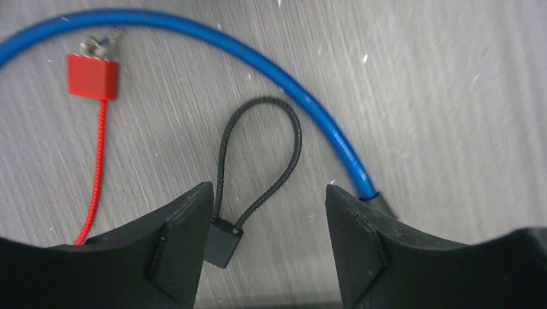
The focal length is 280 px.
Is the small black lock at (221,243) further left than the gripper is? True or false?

True

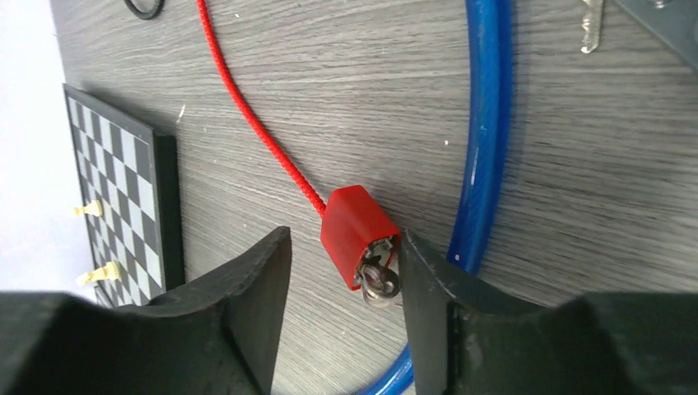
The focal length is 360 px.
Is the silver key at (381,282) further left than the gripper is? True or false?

False

